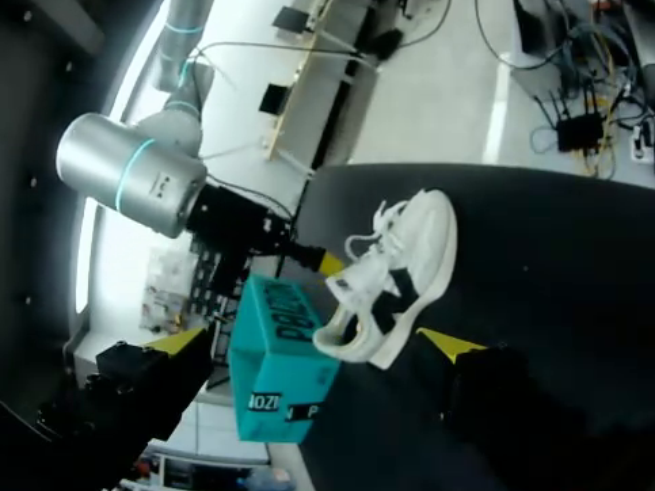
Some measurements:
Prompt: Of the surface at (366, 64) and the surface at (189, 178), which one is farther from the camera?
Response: The surface at (366, 64).

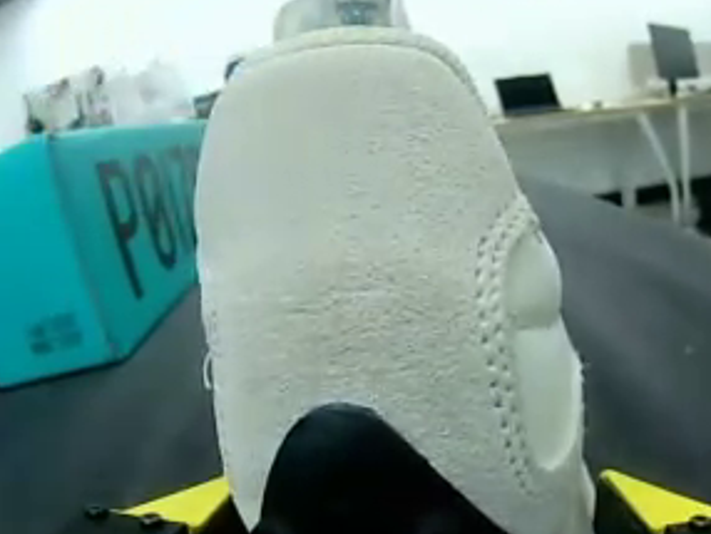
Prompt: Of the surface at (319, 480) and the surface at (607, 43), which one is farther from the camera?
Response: The surface at (607, 43).

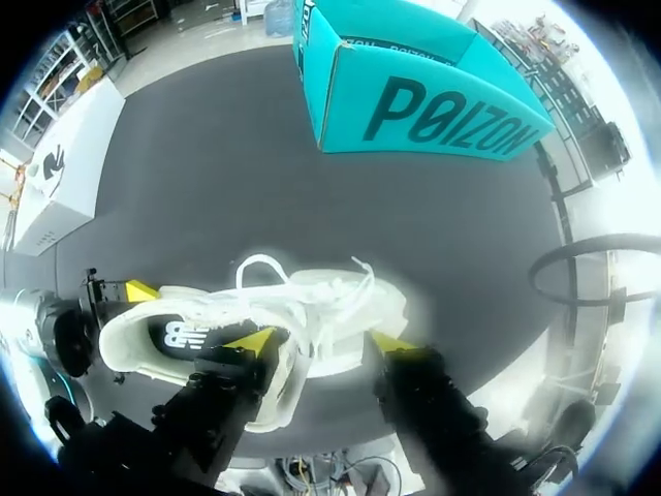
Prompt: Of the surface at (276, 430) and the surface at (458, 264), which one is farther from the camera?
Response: The surface at (458, 264).

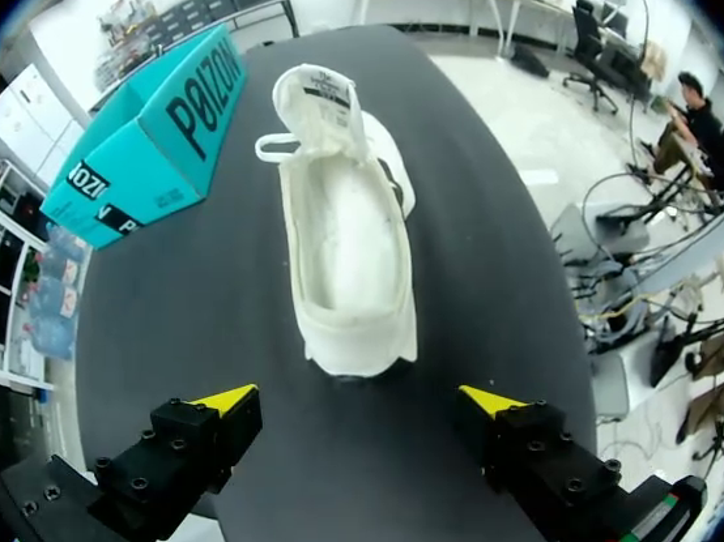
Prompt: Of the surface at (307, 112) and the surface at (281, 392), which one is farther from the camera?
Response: The surface at (281, 392).

